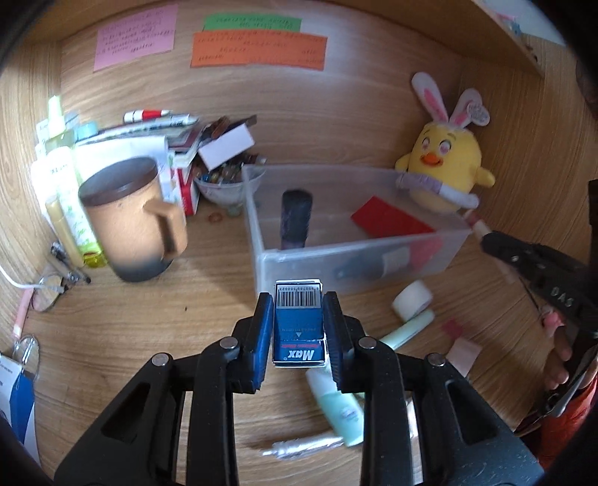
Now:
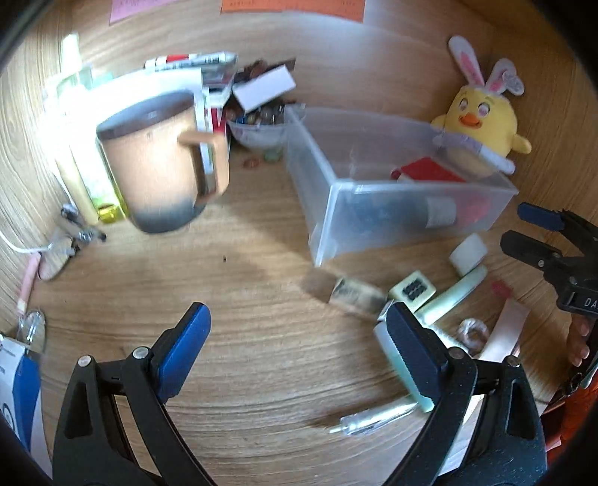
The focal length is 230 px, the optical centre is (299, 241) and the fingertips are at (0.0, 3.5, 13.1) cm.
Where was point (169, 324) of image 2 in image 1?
[140, 359]
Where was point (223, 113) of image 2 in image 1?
[190, 170]
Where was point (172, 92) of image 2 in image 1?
[142, 157]
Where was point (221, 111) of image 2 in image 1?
[187, 170]
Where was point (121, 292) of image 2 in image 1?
[103, 330]
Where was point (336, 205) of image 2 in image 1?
[265, 271]
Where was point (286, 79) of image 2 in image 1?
[246, 137]
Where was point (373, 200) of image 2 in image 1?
[300, 264]
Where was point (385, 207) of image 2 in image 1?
[314, 268]
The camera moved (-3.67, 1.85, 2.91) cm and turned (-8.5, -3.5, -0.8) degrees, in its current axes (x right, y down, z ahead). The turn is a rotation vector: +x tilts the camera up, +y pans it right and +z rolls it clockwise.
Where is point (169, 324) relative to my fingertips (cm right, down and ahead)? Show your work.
Match in image 1: (140, 359)
Lens distortion: too large to triangulate
Depth ≈ 13.8 cm
Right of the camera ≈ -9.3 cm
Down from the camera ≈ 5.9 cm
From the fingertips = (right, down, depth) − fingertips = (-9.3, 5.9, 13.8) − (0.0, 3.5, 13.1) = (-9.3, 2.4, 0.7) cm
Would the fingertips close on that exact spot? no
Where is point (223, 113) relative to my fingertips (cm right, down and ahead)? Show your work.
Match in image 1: (190, 170)
Lens distortion: too large to triangulate
Depth ≈ 24.1 cm
Right of the camera ≈ -9.3 cm
Down from the camera ≈ -15.9 cm
From the fingertips = (right, down, depth) − fingertips = (-9.3, -15.9, 24.1) − (0.0, 3.5, 13.1) = (-9.3, -19.4, 11.0) cm
Would the fingertips close on that exact spot? no
